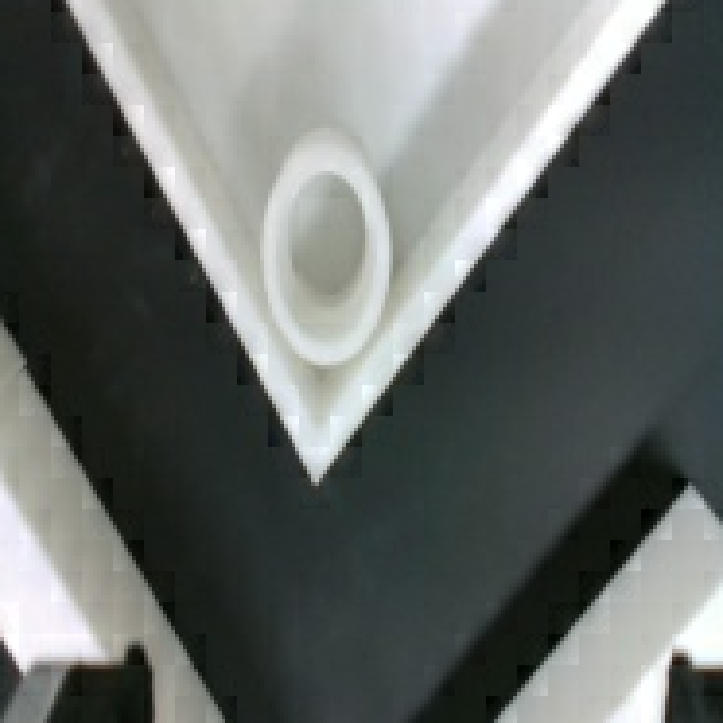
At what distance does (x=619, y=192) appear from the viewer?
184mm

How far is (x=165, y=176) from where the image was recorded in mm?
149

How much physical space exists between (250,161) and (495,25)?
0.073 m

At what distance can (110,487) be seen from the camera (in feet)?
0.631

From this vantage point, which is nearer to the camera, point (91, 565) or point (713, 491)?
point (91, 565)

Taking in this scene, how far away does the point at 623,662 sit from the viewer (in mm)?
183

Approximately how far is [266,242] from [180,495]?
65mm

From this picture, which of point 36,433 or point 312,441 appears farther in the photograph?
point 36,433

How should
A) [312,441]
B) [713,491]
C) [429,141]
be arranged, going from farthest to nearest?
[713,491] > [429,141] > [312,441]

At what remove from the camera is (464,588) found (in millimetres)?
202

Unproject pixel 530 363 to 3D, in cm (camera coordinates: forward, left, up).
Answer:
(19.1, -5.3, 0.0)

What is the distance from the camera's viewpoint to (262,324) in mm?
154

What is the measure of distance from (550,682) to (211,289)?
0.418 ft

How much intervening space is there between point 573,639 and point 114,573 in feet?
0.474

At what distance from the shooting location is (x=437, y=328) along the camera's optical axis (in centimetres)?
18.8

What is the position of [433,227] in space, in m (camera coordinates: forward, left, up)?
(0.180, -0.021, 0.022)

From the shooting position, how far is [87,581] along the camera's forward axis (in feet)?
0.575

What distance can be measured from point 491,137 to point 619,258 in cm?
4.6

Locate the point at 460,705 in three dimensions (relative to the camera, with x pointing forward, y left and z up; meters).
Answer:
(0.209, -0.034, -0.066)

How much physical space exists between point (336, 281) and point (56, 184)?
81mm

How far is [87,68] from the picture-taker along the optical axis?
17.3 cm

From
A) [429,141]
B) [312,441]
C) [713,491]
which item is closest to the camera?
[312,441]
